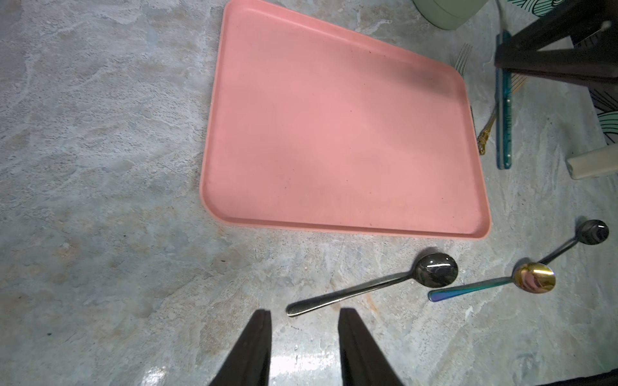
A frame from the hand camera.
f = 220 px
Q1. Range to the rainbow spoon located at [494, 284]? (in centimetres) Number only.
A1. 29.1

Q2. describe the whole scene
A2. A pink tray with nothing in it sits on a mottled grey surface, with spoons below and to the right of it and forks near its upper right corner. Dark gripper fingers show at the bottom edge, and another dark gripper reaches in from the top right by a blue strip-like object. Part of a green item is cut off at the top.

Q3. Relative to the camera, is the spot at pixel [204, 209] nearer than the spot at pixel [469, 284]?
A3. Yes.

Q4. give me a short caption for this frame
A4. An empty pink tray on a mottled grey surface with spoons and other cutlery scattered around it.

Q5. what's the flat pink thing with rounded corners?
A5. It's an empty tray with a low raised rim.

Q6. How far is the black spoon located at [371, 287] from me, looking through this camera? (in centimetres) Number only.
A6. 23.6

